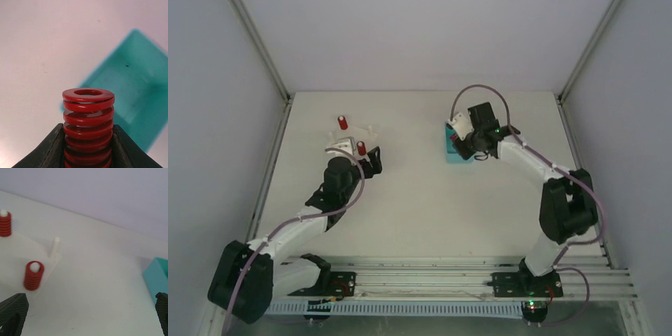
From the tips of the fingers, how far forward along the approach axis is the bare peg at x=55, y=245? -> Close to 7.5in.
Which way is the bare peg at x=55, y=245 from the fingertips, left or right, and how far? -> Maybe 2.8in left.
